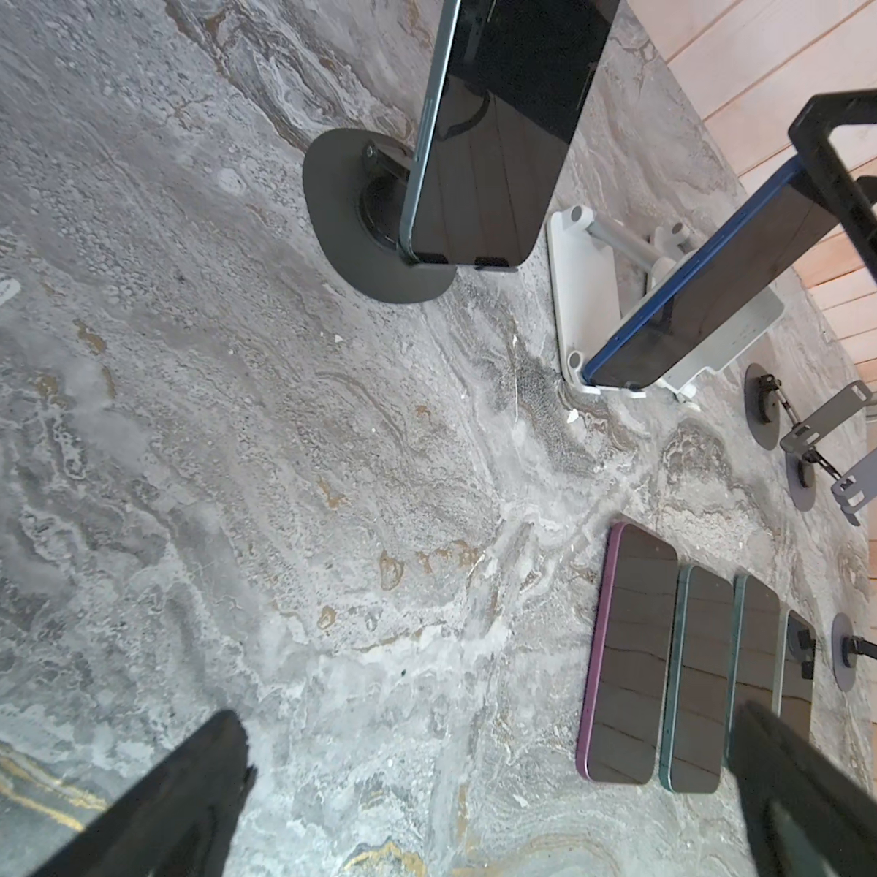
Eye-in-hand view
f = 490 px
Where would you grab the phone at <620, 717>, its right or left side, to pull it out toward the nearest side edge of the image?
Right
Suppose the phone at <620, 717> gets bumped rightward in the photo. Does that move it toward the centre?
No
